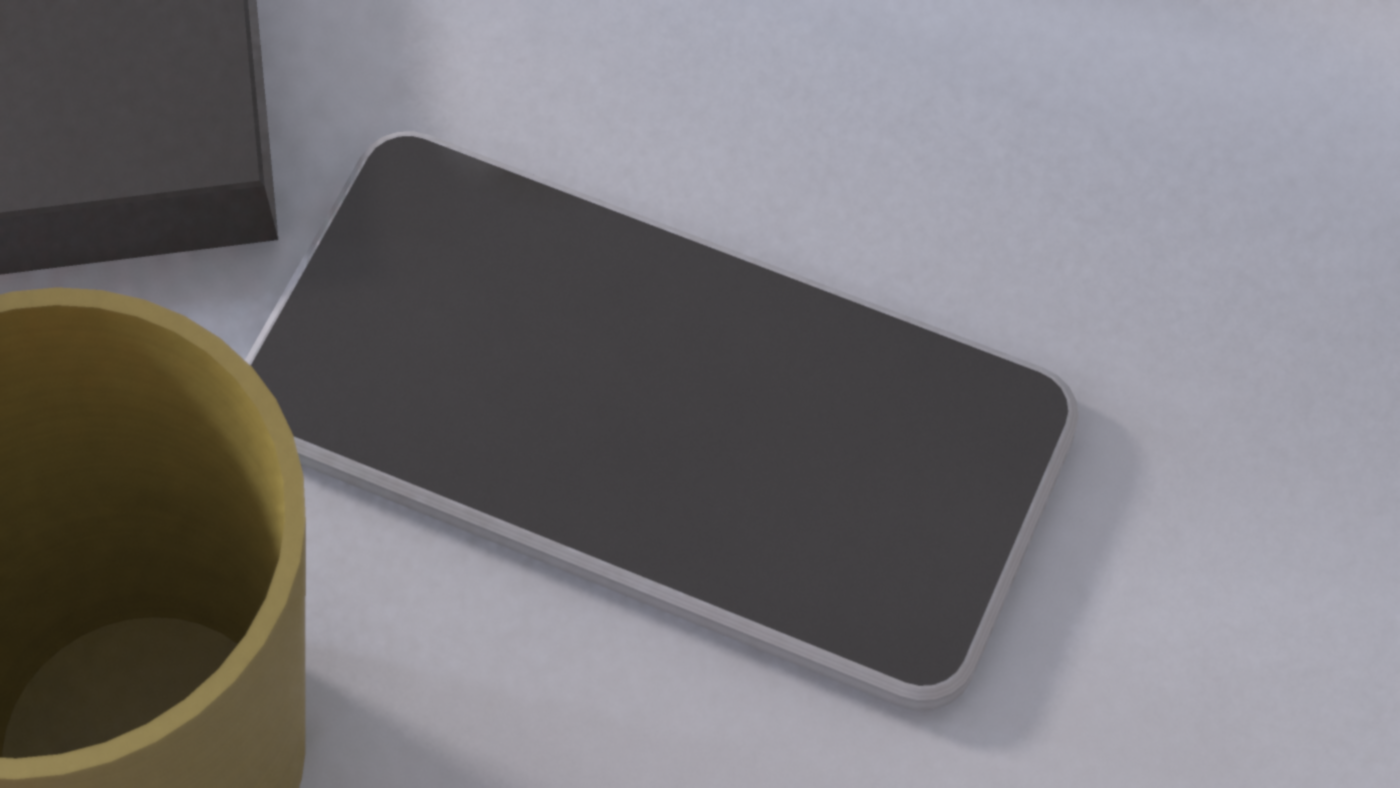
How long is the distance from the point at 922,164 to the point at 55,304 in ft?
0.619

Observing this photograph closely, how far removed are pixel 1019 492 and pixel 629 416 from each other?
0.233ft

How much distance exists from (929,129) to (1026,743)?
0.411ft

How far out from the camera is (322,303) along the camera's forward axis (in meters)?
0.565

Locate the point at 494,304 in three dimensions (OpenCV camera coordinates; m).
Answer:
(-0.038, -0.016, 0.565)

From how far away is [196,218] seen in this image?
1.864 feet

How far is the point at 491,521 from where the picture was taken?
1.790 feet

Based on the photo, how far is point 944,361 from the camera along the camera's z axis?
0.559 meters

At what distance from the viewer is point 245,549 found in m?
0.504

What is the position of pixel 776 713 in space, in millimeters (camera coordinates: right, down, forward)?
(13, 56, 537)

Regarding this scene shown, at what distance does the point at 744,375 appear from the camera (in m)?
0.558

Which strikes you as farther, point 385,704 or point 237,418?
point 385,704

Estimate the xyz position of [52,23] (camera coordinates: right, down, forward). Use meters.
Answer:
(-0.121, -0.069, 0.577)

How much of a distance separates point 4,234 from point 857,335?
157 mm

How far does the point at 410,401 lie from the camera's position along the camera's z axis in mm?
556

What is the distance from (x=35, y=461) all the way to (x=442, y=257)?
0.101 m

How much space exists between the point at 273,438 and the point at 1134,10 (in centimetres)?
22.5

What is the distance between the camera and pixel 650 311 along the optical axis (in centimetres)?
56.4

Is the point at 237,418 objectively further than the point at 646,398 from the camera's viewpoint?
No

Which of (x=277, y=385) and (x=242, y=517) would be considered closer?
(x=242, y=517)

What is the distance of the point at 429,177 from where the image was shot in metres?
0.577
